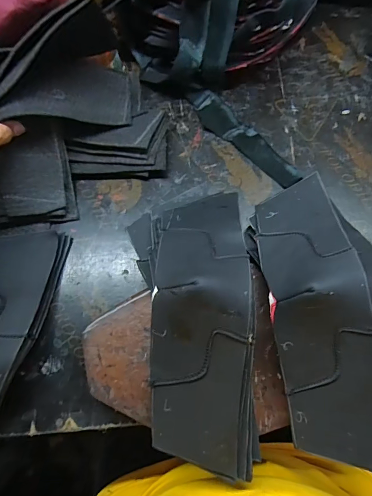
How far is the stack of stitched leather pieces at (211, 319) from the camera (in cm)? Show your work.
Opposite edges: (213, 195), (225, 478)
Physical size ≈ 27.5 cm
Apparent size = √((225 − 213)² + (478 − 195)²) = 283 px
Focal length ≈ 330 px
Distance = focal length × physical size / apparent size = 330 × 27.5 / 283 = 32.1 cm
